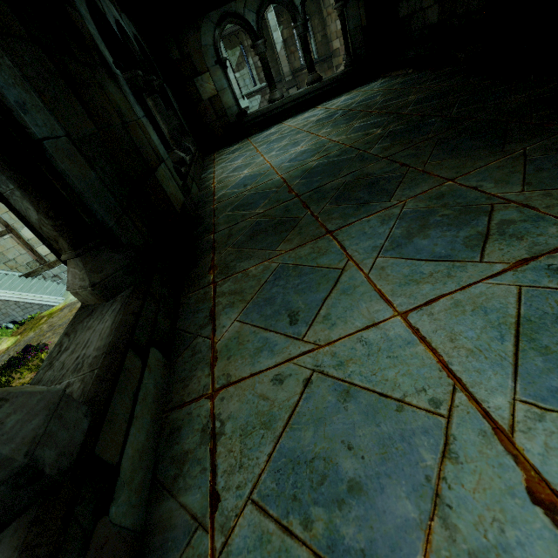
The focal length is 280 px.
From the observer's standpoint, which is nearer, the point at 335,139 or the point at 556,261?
the point at 556,261

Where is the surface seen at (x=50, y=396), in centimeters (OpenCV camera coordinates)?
(-62, 32, 75)

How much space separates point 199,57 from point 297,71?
16.8m

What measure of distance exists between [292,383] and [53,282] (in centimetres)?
2317

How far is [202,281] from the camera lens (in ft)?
6.59

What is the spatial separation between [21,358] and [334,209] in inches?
657

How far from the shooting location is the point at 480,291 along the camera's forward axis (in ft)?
3.67

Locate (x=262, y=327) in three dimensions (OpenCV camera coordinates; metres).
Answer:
(-0.08, 0.25, 1.41)

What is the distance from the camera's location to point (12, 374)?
41.3 feet

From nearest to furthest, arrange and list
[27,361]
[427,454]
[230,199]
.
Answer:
[427,454]
[230,199]
[27,361]

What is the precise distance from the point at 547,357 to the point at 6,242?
24.2 m

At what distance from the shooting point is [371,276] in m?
1.41

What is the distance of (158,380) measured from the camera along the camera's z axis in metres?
1.29

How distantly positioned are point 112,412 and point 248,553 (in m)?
0.61

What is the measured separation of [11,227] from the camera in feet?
54.9

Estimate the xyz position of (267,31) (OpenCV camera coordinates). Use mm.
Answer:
(-755, -15850, 17891)

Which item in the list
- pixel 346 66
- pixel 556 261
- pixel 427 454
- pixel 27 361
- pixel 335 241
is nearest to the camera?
pixel 427 454

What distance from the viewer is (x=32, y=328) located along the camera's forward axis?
1583 centimetres

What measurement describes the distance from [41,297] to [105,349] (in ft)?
69.6

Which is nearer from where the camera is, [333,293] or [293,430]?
[293,430]

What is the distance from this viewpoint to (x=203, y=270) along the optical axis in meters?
2.13

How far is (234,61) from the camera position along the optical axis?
1838 cm

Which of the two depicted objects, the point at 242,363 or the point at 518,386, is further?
the point at 242,363
